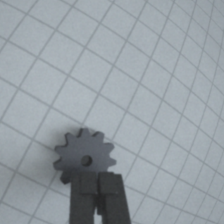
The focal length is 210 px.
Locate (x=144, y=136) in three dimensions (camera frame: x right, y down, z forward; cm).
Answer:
(2.2, 1.6, 13.7)

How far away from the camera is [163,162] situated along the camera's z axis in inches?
5.61

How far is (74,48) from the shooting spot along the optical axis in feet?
0.40

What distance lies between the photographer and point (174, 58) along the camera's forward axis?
151 millimetres

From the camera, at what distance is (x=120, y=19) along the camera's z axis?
13.4 cm

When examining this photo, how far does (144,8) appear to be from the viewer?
14.3 centimetres

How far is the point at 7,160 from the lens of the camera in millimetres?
102

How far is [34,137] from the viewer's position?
0.358 ft

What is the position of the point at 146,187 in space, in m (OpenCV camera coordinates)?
(0.025, 0.052, 0.136)

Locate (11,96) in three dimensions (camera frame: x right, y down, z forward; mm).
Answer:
(-56, -9, 105)

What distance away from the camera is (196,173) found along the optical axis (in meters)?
0.16

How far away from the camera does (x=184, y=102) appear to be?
5.99 inches
